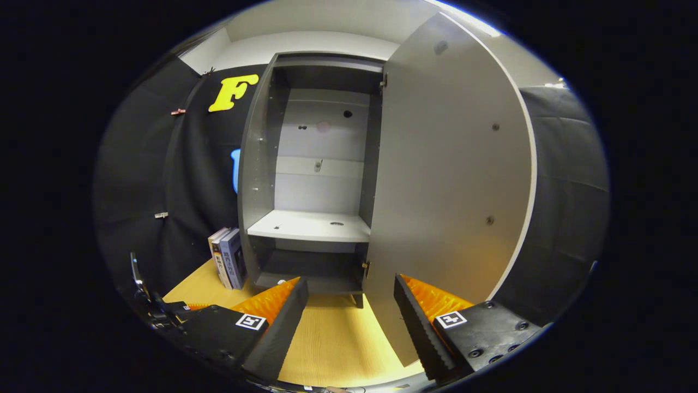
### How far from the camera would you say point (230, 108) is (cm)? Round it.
63 cm

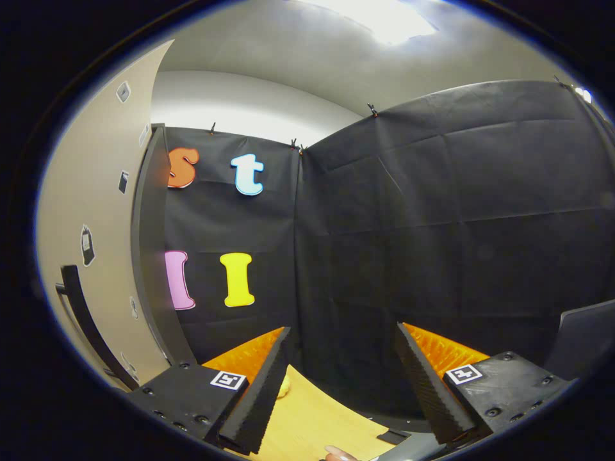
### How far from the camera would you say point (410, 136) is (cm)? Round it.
67 cm

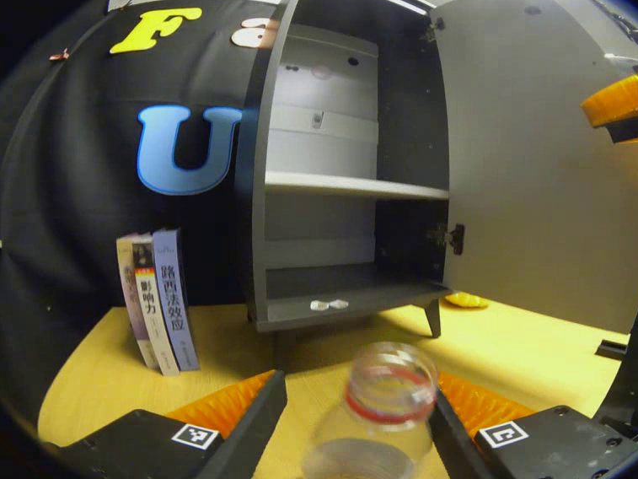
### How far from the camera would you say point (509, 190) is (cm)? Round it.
34 cm

